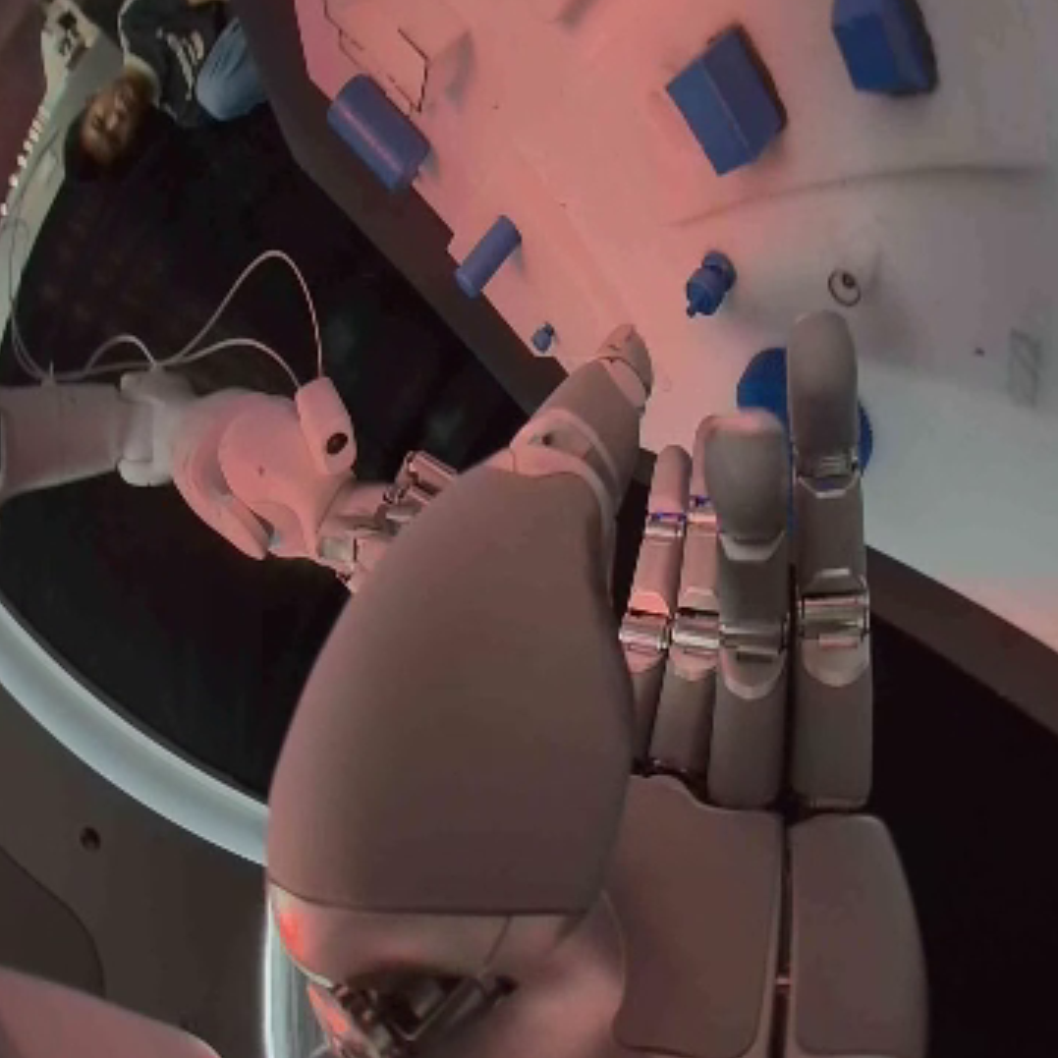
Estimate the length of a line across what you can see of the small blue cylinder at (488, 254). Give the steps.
Real size ≈ 3.7 cm
Edge pixels: (464, 287), (512, 224)
Apparent size = √((512 - 464)² + (287 - 224)²) = 79 px
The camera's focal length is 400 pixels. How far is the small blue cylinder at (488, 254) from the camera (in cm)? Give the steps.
Distance from the camera = focal length · real size / apparent size = 400 · 3.7 / 79 = 18.7 cm
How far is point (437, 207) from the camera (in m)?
0.254
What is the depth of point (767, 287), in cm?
12.3
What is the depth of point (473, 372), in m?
0.980
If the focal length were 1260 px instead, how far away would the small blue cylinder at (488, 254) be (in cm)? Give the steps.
Distance from the camera = focal length · real size / apparent size = 1260 · 3.7 / 79 = 59.0 cm
